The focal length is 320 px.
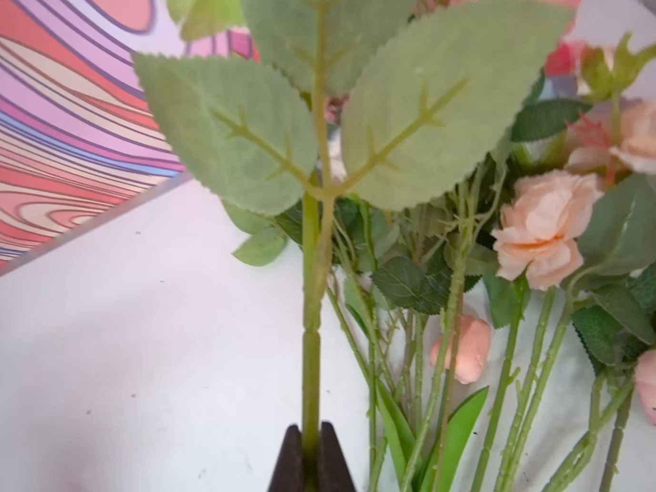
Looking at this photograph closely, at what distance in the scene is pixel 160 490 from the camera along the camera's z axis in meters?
0.266

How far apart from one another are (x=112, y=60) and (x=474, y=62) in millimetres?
365

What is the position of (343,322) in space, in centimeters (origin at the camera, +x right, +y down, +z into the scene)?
(1.1, 6.0, 26.6)

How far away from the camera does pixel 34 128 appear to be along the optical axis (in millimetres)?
333

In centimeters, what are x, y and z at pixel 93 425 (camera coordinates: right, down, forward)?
(-24.3, 17.5, 30.7)

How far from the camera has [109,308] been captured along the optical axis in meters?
0.358

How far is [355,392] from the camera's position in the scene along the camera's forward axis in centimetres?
25.2

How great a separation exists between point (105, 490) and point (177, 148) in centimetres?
36.5

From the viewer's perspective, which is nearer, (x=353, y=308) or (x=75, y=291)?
(x=353, y=308)

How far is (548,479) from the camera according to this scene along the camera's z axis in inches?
8.01

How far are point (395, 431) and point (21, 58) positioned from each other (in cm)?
43.6

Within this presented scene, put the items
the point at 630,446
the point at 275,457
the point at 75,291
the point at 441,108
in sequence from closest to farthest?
the point at 441,108 < the point at 630,446 < the point at 275,457 < the point at 75,291

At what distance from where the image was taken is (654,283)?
0.623 ft

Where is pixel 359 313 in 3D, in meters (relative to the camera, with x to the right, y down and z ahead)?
(0.025, 0.054, 0.272)

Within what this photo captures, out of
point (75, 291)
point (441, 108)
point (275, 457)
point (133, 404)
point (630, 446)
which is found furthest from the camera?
point (75, 291)

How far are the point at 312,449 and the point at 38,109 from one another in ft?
1.403

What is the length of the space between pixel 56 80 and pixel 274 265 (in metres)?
0.277

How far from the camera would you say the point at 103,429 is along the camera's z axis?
303 mm

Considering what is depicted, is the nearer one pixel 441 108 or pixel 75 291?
pixel 441 108

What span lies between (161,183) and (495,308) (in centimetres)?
41.4

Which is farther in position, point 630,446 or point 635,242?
point 630,446

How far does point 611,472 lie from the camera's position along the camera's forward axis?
7.73 inches

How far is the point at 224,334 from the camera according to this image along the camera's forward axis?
303 mm
